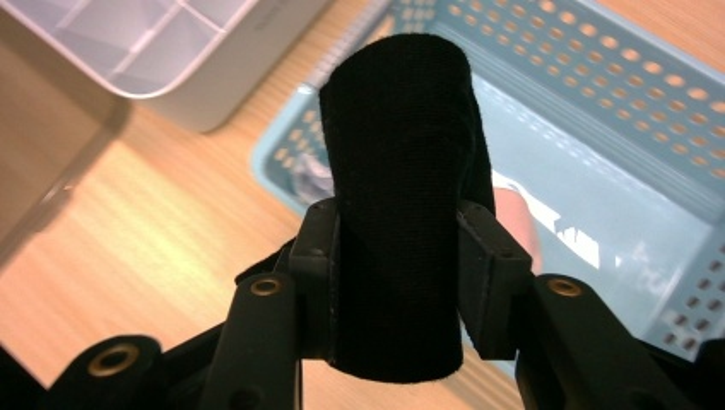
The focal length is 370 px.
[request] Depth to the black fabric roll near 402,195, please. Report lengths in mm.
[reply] Somewhere near 88 millimeters.
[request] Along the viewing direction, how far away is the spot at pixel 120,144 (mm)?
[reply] Looks like 317 millimeters.
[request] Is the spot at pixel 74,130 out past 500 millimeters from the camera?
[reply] no
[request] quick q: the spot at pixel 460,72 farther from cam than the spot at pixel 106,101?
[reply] no
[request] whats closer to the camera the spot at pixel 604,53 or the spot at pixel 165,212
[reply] The spot at pixel 604,53 is closer.
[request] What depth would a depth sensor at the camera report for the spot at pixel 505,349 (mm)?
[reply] Approximately 77 millimeters.
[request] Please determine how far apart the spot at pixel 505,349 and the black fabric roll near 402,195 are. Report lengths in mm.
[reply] 39 millimeters
